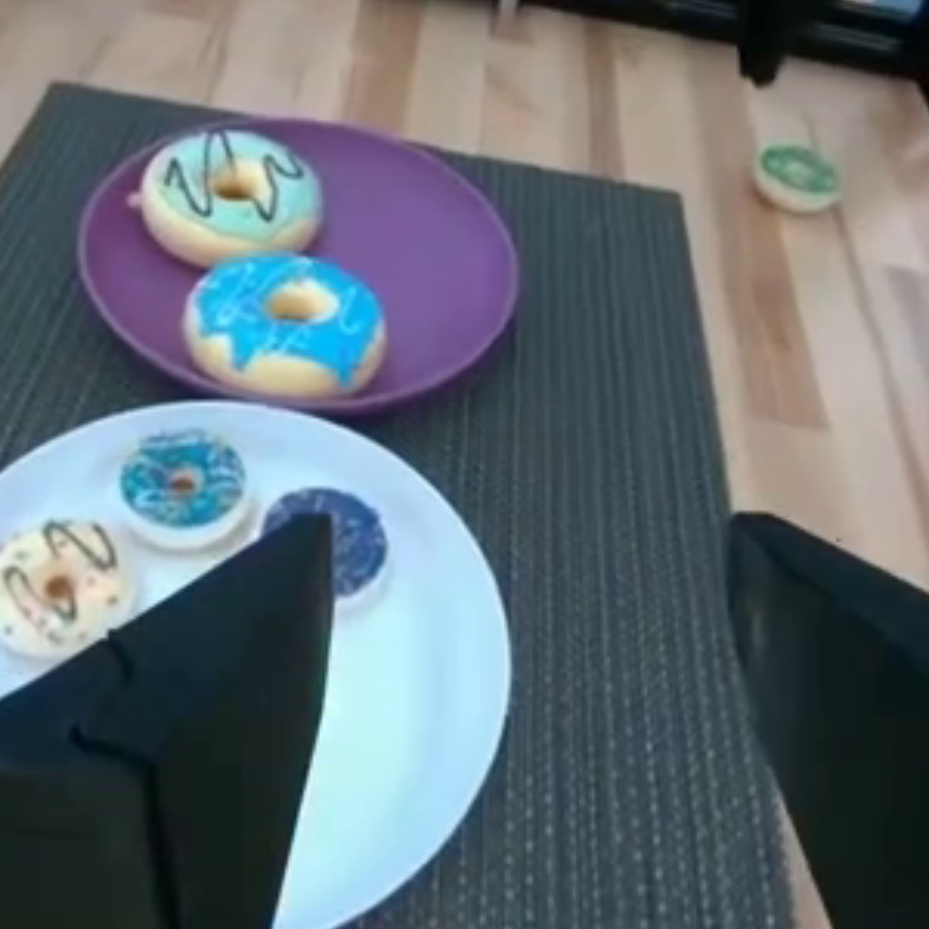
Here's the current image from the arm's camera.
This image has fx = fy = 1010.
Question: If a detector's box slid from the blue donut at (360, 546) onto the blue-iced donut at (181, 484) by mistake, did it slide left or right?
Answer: Left.

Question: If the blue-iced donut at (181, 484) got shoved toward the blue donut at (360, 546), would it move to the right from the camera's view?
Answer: Yes.

